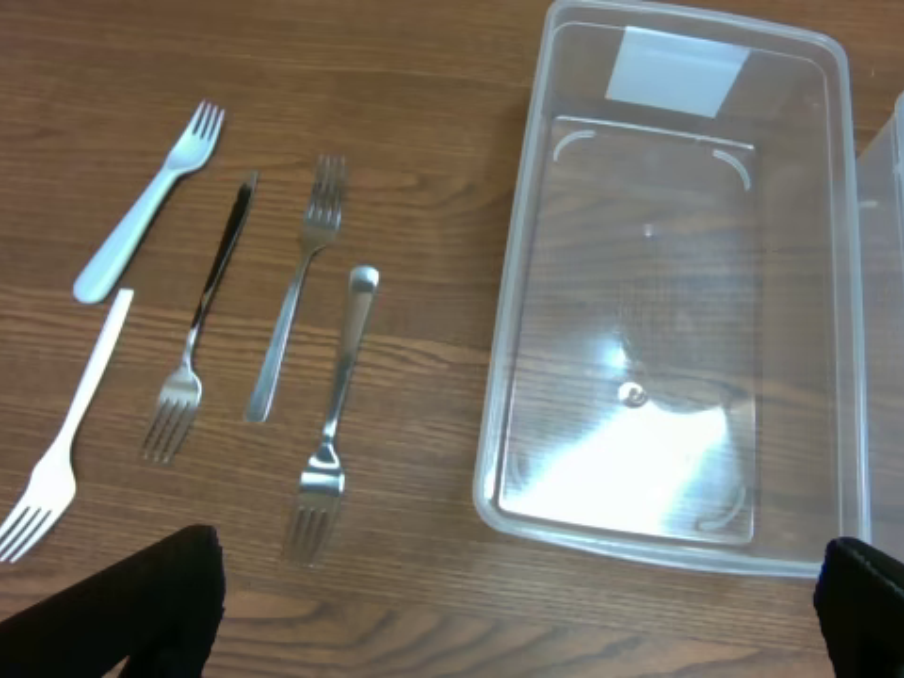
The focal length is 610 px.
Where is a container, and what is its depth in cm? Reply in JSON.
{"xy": [675, 452], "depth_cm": 38.3}
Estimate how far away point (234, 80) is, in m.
0.45
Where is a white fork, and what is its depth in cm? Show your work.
Location: (189, 157)
Opposite edges: (82, 302), (220, 109)
Apparent span = sqrt((220 - 82)**2 + (302 - 109)**2) = 237 px
Real span ~ 16.4 cm
Distance = focal length * real span / apparent span = 610 * 16.4 / 237 = 42.2 cm
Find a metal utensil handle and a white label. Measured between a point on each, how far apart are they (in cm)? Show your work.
Metal utensil handle: pixel (364, 275), depth ~ 40.7 cm
White label: pixel (675, 68), depth ~ 40.3 cm
Difference in the image plane ~ 24.7 cm
Depth difference = 40.7 - 40.3 = 0.4 cm
Total distance = sqrt(difference in the image plane**2 + depth difference**2) = sqrt(24.7**2 + 0.4**2) = 24.7 cm
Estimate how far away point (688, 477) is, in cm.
37.9
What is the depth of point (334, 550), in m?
0.35
